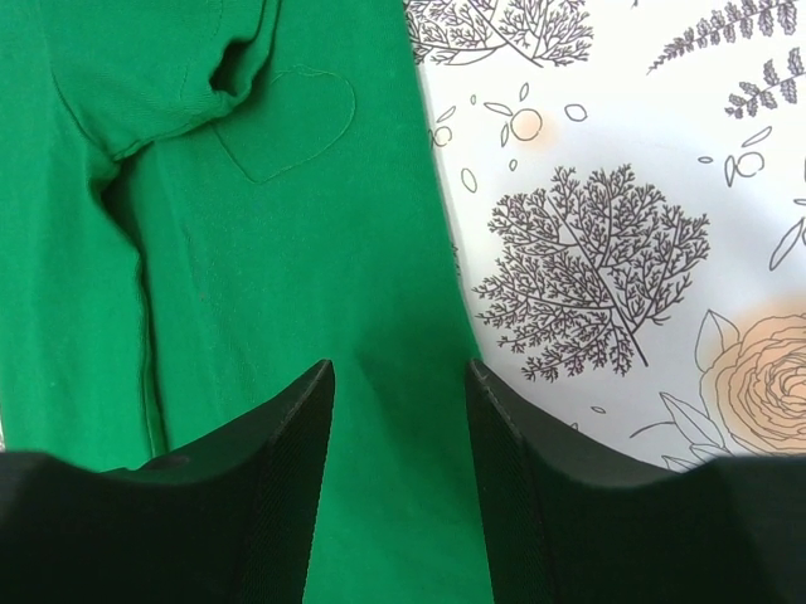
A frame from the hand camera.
Prompt: If the cloth at x=617, y=141 were pushed to the right in the image, would it end up nearer the photo's centre?
1. no 2. yes
Response: 1

Prompt: With 12 o'clock as straight ahead, which is closer to the direction of the cloth at x=617, y=141 for a viewer in front of the camera looking back at it: 3 o'clock or 9 o'clock?
1. 9 o'clock 2. 3 o'clock
Response: 1

